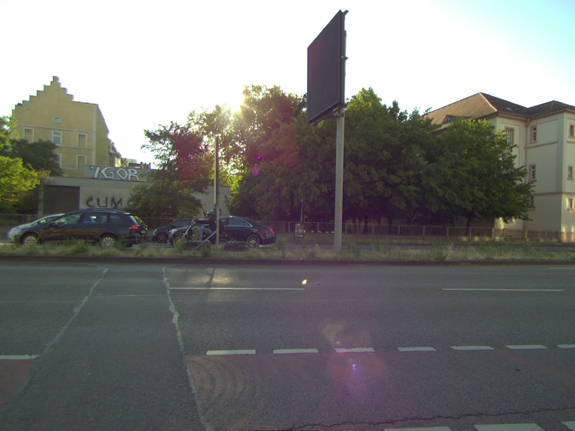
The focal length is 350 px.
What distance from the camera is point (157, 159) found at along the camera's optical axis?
29.1 m

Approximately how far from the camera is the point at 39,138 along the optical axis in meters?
46.5

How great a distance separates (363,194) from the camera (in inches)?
1313

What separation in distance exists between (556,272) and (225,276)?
9.32 metres

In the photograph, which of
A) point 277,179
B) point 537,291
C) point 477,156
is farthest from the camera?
point 477,156

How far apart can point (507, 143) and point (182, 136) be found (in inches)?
1144

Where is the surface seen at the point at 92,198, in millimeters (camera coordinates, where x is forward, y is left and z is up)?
(35486, 19608, 1678)

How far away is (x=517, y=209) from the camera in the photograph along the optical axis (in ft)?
106

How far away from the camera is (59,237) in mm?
12580

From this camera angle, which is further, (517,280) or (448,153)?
(448,153)

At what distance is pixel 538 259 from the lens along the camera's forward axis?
12593 millimetres

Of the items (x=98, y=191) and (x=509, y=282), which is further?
(x=98, y=191)

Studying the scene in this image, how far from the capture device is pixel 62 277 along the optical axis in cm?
730

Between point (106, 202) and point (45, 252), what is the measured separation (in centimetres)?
2899

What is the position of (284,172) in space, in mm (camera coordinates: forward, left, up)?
(27740, 271, 3246)

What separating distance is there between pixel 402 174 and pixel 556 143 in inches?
814

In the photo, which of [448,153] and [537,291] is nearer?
[537,291]

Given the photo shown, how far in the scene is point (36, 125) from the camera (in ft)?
186

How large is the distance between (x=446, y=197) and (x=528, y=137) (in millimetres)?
19390

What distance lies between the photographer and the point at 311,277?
8.15 meters

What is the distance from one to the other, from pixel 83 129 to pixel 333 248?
61041 millimetres

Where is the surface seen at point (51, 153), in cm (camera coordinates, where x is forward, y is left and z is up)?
(4854, 3239, 818)

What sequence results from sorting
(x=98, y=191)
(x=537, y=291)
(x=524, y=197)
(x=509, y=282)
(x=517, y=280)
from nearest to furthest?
(x=537, y=291), (x=509, y=282), (x=517, y=280), (x=524, y=197), (x=98, y=191)
